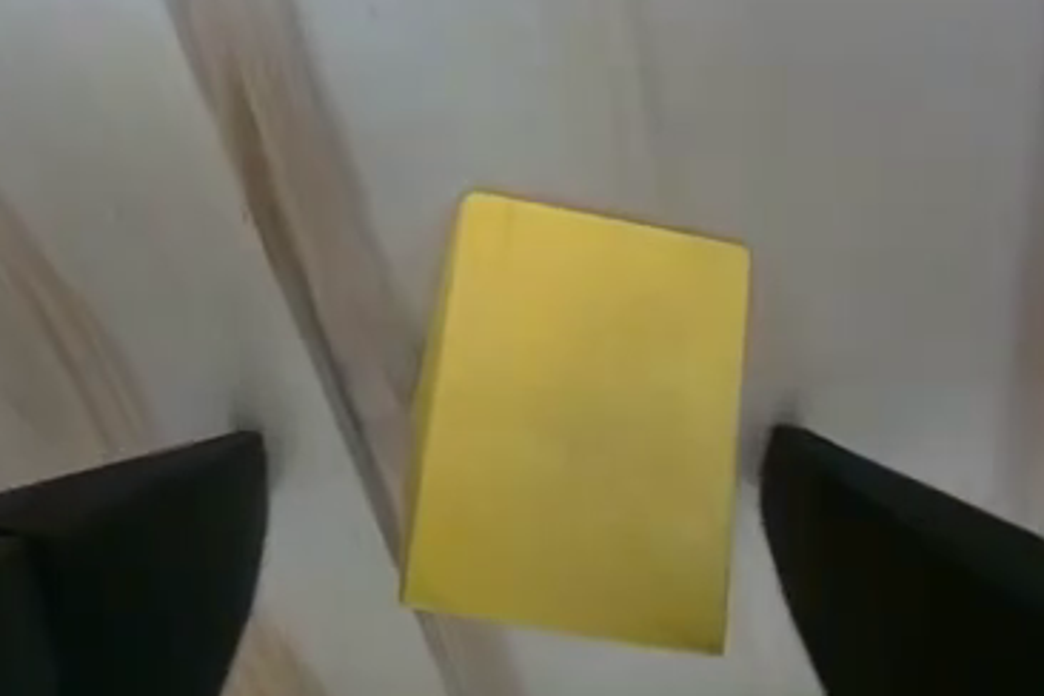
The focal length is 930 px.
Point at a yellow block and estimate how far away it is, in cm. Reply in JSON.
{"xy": [577, 403], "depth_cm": 9.1}
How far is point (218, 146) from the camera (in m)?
0.094
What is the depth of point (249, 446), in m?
0.102
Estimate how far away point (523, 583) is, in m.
0.089
